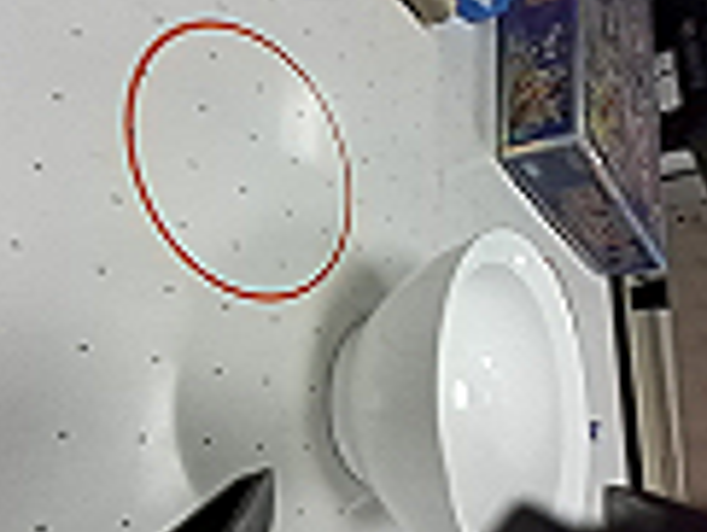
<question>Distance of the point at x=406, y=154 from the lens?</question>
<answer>0.327 meters.</answer>
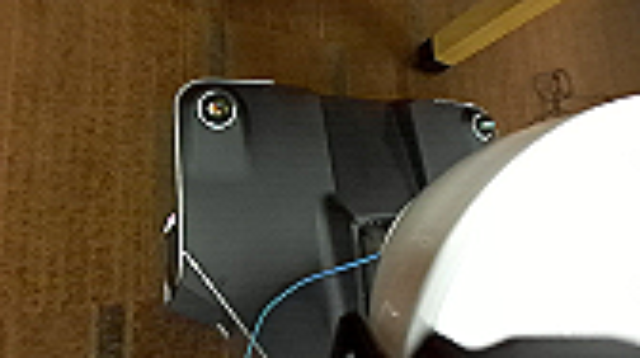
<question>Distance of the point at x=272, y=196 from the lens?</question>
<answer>0.490 meters.</answer>
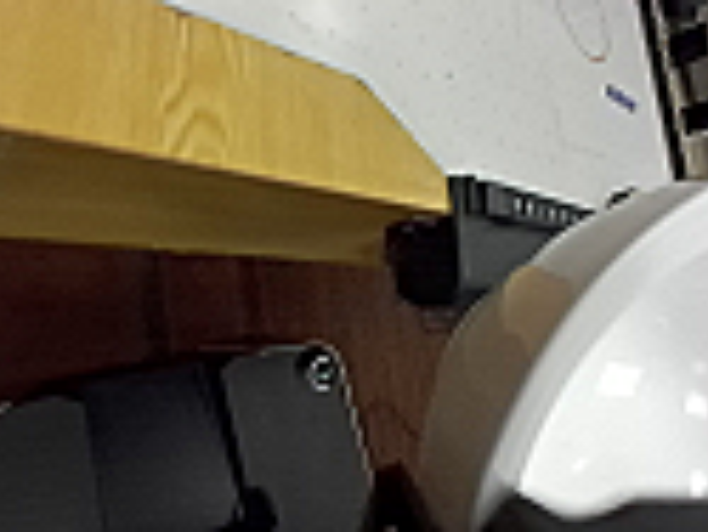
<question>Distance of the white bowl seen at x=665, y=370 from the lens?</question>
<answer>0.151 meters.</answer>
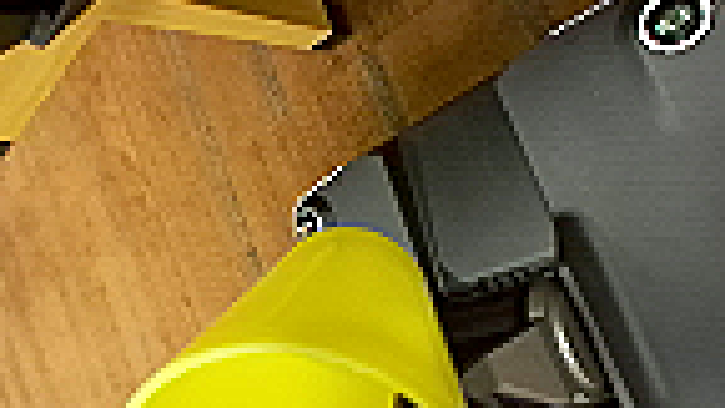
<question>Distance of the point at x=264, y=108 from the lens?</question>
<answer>1.183 meters.</answer>
